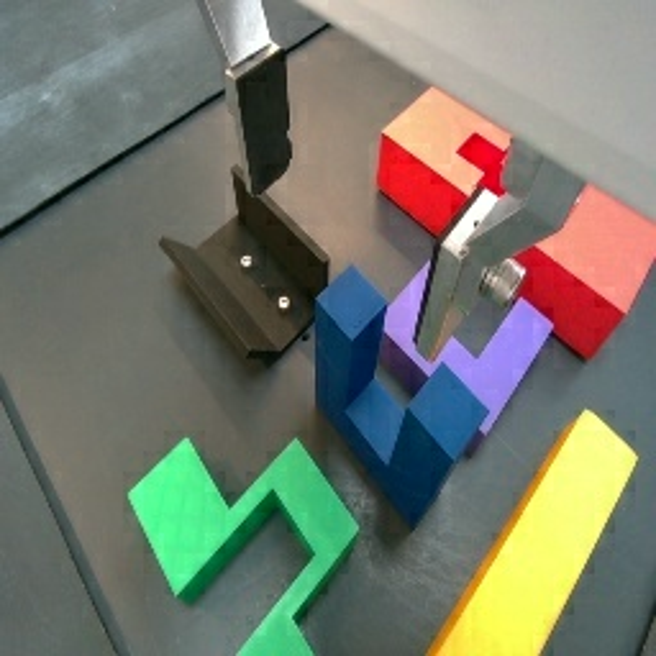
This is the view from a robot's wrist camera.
point (580,616) z-depth: 0.250 meters.
point (380,577) depth: 0.260 meters.
sensor-to-point (293,280) distance: 0.359 meters.
nearer to lens (point (85,611) / point (347,226)): Point (85,611).
